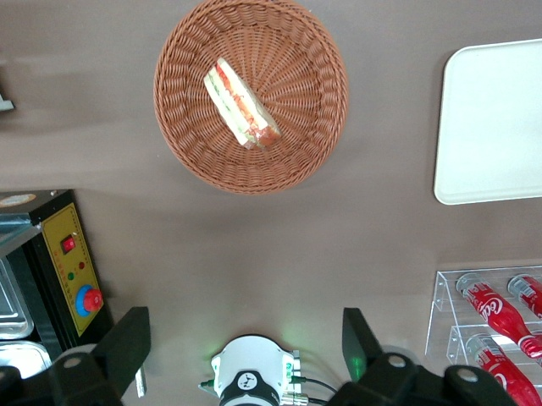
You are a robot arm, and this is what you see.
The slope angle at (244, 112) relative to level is 44°.
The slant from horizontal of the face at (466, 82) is 1°.
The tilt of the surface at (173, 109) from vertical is 31°.
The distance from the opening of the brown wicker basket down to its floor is 45 mm.
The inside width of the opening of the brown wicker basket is 274 mm.
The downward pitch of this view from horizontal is 68°.
